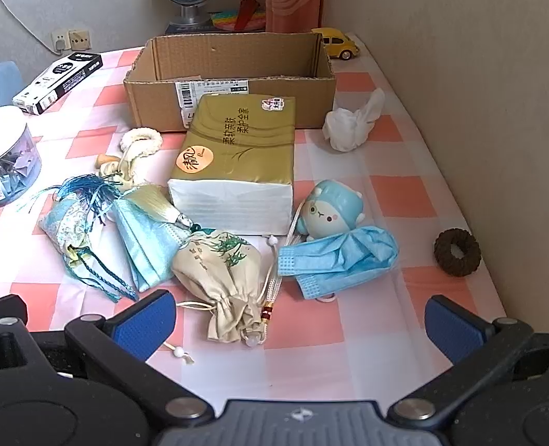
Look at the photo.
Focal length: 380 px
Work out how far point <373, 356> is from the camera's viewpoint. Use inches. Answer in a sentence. Point <373, 356> is at a depth of 9.8 inches.
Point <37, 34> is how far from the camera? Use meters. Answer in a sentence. From the lens, point <37, 34> is about 1.221 meters away.
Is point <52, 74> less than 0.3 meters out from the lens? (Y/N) N
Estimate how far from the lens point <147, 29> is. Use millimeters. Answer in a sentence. From the viewpoint of this photo, point <147, 29> is 1297 millimeters away.
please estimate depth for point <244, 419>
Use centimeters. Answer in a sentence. Relative to the camera, point <244, 419> sits at a depth of 5.6 centimeters.
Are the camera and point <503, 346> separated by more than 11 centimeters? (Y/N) N
